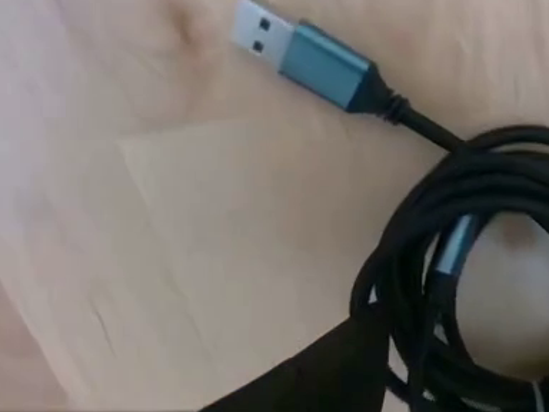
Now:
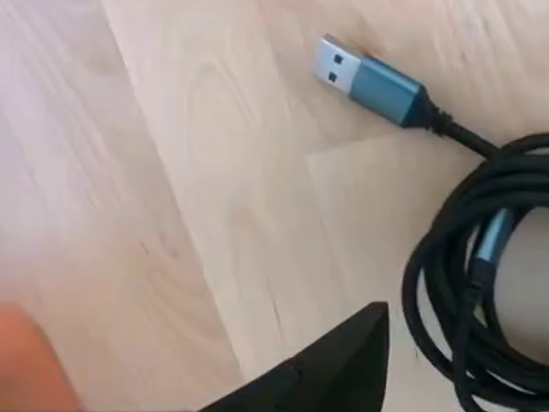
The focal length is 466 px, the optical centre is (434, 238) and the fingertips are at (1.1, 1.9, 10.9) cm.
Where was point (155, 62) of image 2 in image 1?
out of view
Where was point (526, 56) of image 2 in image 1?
[384, 25]
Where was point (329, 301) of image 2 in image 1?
[169, 313]
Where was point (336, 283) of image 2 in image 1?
[176, 295]
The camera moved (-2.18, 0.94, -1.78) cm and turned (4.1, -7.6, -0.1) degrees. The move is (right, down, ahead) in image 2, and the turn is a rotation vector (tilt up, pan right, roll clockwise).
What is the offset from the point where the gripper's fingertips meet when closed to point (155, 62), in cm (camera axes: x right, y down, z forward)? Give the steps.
In image 1: out of view, so can't triangulate
Depth ≈ 13.6 cm
Right of the camera ≈ -8.3 cm
Down from the camera ≈ -5.2 cm
Offset = (right, down, depth) - fingertips = (-8.3, -5.2, 13.6) - (1.1, 1.9, 10.9) = (-9.4, -7.1, 2.7) cm
Is that point where the fingertips would close? no
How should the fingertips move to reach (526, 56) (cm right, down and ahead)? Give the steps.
In image 1: (384, 25)
Lens distortion: small
Without the rotation = (384, 25) rotated by (-4.1, 7.6, 0.1) degrees = (447, 65)
Parallax in x = 447 - 526 = -79 px
Pixels from centre = 447 - 434 = 13 px
Depth = (focal length * move right - pixels from centre * move ahead) / parallax = (466 * (-2.18) - 13 * (-1.78)) / (-79) = (-1015.88 - (-23.14)) / (-79) = -992.74 / (-79) = 12.6 cm
Right of the camera = (x - centre x) * depth / focal length = (526 - 434) * 12.6 / 466 = 2.5 cm
Down from the camera = (y - centre y) * depth / focal length = (56 - 238) * 12.6 / 466 = -4.9 cm
Offset = (right, down, depth) - fingertips = (2.5, -4.9, 12.6) - (1.1, 1.9, 10.9) = (1.4, -6.8, 1.7) cm
Is that point where the fingertips would close? no
